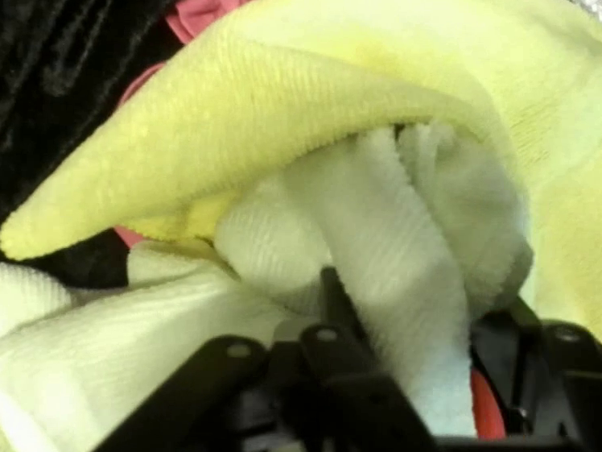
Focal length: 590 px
- What is the true 3D distance from the surface at (322,224) to the surface at (586,127)?
- I get 0.122 m.
- What depth does the camera see the surface at (244,304) at?
- The surface at (244,304) sits about 0.155 m away.
- Give me the depth of the surface at (586,127).
- Its depth is about 0.214 m.
- How far do you reckon the surface at (437,359) is from the surface at (244,304)?
- Roughly 0.052 m.
